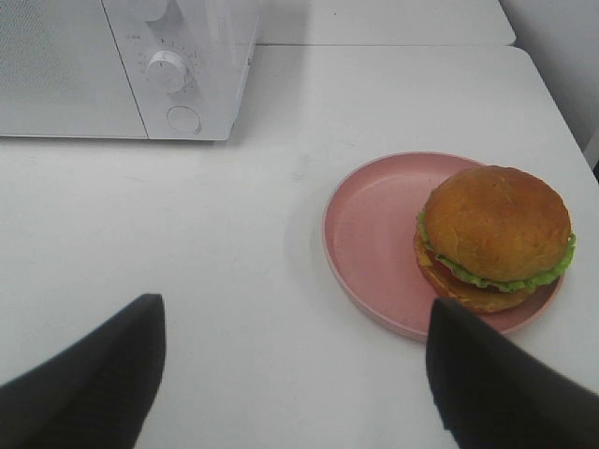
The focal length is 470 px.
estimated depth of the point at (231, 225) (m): 0.459
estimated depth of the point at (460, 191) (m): 0.357
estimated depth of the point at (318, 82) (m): 0.628
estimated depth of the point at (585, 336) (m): 0.371
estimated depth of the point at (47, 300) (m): 0.410
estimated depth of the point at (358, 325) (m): 0.381
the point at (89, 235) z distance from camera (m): 0.457
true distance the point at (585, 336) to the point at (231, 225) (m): 0.316
